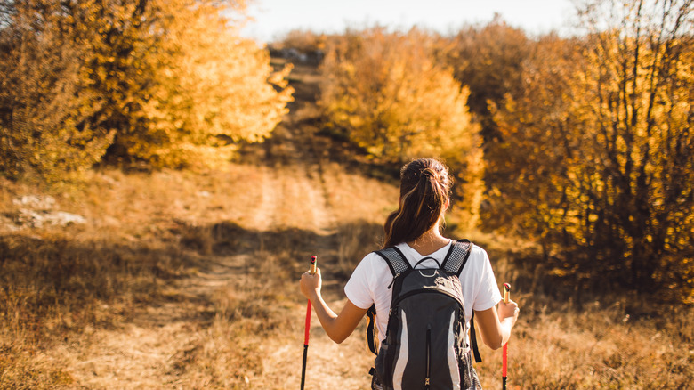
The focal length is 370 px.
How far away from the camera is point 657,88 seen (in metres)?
7.37

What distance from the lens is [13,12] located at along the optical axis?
8.48 meters

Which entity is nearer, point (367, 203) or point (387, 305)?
point (387, 305)

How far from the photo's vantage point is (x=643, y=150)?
7.61m

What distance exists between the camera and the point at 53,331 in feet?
14.8

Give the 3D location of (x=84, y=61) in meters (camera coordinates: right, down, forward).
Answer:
(-6.59, -3.33, 9.34)

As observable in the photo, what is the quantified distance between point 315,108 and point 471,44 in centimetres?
1493

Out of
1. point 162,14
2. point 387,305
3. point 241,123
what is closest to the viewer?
point 387,305

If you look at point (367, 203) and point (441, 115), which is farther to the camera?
point (441, 115)

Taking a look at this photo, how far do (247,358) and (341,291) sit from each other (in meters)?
2.76

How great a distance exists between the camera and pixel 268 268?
770 centimetres

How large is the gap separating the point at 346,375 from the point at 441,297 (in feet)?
11.3

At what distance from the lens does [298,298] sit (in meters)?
6.58

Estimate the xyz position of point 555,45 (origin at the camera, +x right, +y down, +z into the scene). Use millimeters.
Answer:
(6577, -4698, 11750)

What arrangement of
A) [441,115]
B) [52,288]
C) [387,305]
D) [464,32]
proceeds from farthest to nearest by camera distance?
[464,32], [441,115], [52,288], [387,305]

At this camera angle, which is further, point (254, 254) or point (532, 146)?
point (532, 146)

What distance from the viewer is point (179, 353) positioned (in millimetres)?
4625

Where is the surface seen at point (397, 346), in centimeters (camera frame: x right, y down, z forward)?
(22, 68, 166)

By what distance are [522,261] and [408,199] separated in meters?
11.3

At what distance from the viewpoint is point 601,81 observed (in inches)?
324

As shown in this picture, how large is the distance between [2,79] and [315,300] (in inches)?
370

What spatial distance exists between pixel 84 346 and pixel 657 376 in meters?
6.62

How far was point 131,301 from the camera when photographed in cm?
570
